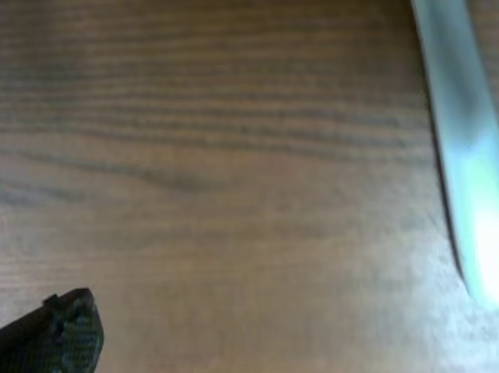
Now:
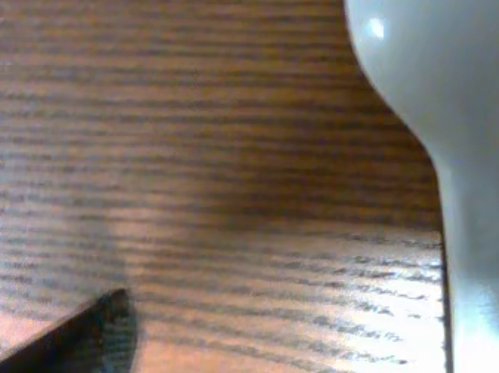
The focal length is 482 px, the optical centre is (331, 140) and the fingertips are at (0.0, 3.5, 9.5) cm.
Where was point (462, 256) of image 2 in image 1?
[434, 45]
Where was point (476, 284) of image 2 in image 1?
[448, 71]
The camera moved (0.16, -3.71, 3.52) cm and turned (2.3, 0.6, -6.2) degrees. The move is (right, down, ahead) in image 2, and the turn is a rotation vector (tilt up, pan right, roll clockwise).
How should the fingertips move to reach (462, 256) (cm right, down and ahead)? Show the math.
In image 1: (434, 45)
Lens distortion: small
Without the rotation = (434, 45) rotated by (-2.3, -0.6, 6.2) degrees = (437, 76)
Disparity in y = 76 − 256 = -180 px
Pixels from centre = 76 − 140 = -64 px
Depth = (focal length × move down − pixels from centre × move ahead) ÷ disparity = (482 × (-3.71) − (-64) × 3.52) ÷ (-180) = (-1788.22 − (-225.28)) ÷ (-180) = -1562.94 ÷ (-180) = 8.7 cm
Right of the camera = (x − centre x) × depth ÷ focal length = (462 − 331) × 8.7 ÷ 482 = 2.4 cm
Down from the camera = (y − centre y) × depth ÷ focal length = (256 − 140) × 8.7 ÷ 482 = 2.1 cm
Offset = (right, down, depth) − fingertips = (2.4, 2.1, 8.7) − (0.0, 3.5, 9.5) = (2.4, -1.4, -0.8) cm
Is that point where the fingertips would close? maybe
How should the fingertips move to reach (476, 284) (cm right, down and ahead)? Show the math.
In image 1: (448, 71)
Lens distortion: small
Without the rotation = (448, 71) rotated by (-2.3, -0.6, 6.2) degrees = (448, 103)
Disparity in y = 103 − 284 = -181 px
Pixels from centre = 103 − 140 = -37 px
Depth = (focal length × move down − pixels from centre × move ahead) ÷ disparity = (482 × (-3.71) − (-37) × 3.52) ÷ (-181) = (-1788.22 − (-130.24)) ÷ (-181) = -1657.98 ÷ (-181) = 9.2 cm
Right of the camera = (x − centre x) × depth ÷ focal length = (476 − 331) × 9.2 ÷ 482 = 2.8 cm
Down from the camera = (y − centre y) × depth ÷ focal length = (284 − 140) × 9.2 ÷ 482 = 2.7 cm
Offset = (right, down, depth) − fingertips = (2.8, 2.7, 9.2) − (0.0, 3.5, 9.5) = (2.8, -0.8, -0.3) cm
Is that point where the fingertips would close? maybe
